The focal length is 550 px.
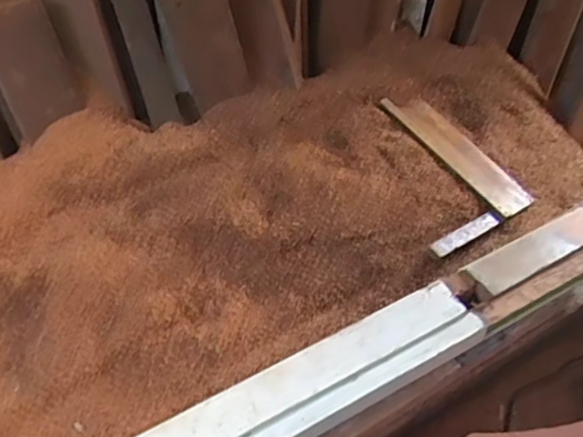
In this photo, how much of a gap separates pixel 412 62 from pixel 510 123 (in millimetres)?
312

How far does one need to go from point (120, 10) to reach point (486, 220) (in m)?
0.84

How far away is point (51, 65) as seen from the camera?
3.604 ft

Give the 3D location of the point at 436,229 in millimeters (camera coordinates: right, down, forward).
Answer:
(292, 22, 1108)

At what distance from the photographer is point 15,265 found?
103.7 cm

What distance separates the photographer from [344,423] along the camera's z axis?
0.83 m

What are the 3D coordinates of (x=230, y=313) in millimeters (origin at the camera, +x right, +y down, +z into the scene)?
(-112, 174, 1024)

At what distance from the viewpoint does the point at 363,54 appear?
1344 mm

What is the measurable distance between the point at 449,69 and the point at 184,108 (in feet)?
2.21

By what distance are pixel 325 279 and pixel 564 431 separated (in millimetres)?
555

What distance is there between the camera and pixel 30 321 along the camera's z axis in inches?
39.45

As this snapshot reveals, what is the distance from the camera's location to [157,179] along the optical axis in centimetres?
114.0

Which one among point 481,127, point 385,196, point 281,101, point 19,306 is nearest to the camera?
point 19,306

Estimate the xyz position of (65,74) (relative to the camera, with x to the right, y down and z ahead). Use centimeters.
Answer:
(-44.9, -28.6, 111.7)

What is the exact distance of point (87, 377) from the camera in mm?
974

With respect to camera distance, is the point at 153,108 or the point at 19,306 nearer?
the point at 19,306

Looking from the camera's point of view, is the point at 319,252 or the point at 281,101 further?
the point at 281,101

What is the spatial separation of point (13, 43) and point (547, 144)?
1.27 metres

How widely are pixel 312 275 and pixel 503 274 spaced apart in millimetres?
344

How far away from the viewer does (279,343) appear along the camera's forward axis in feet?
3.29

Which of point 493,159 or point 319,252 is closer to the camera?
point 319,252

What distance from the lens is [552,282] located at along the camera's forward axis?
93.8 centimetres

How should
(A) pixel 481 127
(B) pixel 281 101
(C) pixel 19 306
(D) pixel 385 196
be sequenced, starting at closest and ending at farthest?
(C) pixel 19 306 → (D) pixel 385 196 → (B) pixel 281 101 → (A) pixel 481 127
